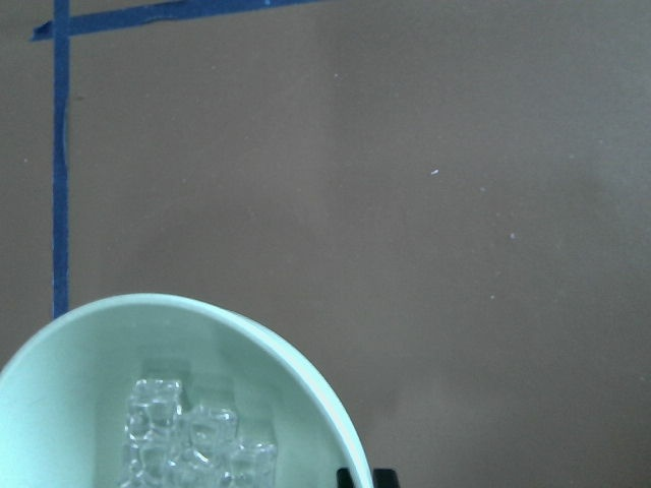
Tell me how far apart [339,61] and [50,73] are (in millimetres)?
156

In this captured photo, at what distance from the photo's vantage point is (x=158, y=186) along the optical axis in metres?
0.230

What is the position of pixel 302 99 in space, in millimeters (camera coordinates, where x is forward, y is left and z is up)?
(212, 11, 65)

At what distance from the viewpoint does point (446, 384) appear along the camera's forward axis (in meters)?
0.196

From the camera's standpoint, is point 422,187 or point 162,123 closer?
point 422,187

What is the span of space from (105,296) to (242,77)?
0.421 ft

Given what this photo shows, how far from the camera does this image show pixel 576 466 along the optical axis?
0.183 m

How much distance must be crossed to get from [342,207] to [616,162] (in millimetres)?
109

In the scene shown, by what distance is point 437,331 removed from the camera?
0.647ft

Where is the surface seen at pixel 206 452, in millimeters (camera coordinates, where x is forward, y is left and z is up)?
(180, 46, -81)

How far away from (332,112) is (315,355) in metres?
0.109

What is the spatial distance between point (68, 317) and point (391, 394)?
132 millimetres

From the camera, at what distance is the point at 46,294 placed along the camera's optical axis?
247mm

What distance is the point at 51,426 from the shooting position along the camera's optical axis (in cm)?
18.0

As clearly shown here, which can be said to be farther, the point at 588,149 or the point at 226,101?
the point at 226,101

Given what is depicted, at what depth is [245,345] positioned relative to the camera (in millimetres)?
180

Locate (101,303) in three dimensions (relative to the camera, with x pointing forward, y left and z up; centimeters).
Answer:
(17.4, 8.4, -2.3)

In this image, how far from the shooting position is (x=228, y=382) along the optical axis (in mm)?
182

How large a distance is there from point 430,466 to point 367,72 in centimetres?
17.0

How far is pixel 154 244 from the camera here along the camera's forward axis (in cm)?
23.1
